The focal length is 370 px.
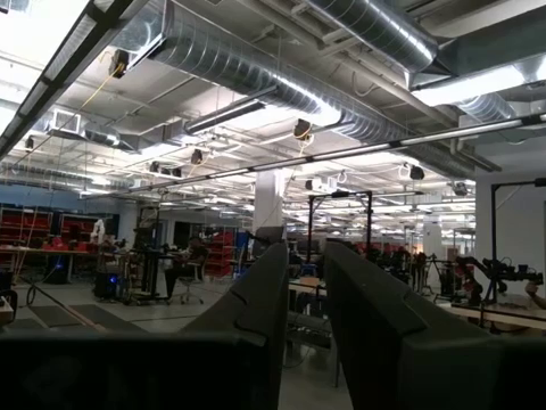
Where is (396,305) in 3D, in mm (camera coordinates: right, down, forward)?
(23, 19, 70)

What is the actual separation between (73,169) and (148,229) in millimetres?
1394

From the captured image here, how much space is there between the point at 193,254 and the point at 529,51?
4.588m

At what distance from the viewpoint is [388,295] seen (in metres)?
0.074

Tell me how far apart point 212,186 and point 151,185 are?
3.018 feet

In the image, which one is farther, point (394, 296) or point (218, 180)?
point (218, 180)

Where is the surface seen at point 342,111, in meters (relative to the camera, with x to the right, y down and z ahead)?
(0.718, -0.968, 3.780)

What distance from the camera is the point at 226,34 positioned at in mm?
2905

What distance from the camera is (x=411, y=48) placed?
8.588 feet

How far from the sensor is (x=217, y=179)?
5826 millimetres

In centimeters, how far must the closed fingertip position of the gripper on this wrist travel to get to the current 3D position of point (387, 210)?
553.2

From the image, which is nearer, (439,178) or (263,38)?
(263,38)

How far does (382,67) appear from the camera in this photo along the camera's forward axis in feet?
11.303

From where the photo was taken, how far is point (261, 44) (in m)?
3.264

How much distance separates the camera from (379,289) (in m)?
0.077

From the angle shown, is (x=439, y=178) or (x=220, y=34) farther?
(x=439, y=178)

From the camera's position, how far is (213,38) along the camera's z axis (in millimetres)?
2807

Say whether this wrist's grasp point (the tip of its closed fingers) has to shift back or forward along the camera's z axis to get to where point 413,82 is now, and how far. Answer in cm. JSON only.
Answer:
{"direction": "forward", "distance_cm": 299.5}

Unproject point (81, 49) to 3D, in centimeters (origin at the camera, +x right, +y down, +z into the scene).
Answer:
(-121.8, -98.7, 228.3)

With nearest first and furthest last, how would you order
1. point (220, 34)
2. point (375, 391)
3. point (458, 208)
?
point (375, 391) → point (220, 34) → point (458, 208)

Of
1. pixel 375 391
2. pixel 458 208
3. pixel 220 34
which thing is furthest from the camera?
pixel 458 208

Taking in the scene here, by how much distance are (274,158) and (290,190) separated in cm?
57.3

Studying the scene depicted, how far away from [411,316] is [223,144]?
5.549 m

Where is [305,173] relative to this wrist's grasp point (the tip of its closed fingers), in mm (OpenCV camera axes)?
(480, -496, 5485)

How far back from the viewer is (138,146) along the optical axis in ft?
17.350

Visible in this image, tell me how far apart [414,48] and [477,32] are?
0.642 meters

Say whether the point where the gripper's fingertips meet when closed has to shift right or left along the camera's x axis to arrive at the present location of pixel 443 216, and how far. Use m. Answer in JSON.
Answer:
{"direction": "right", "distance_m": 2.428}
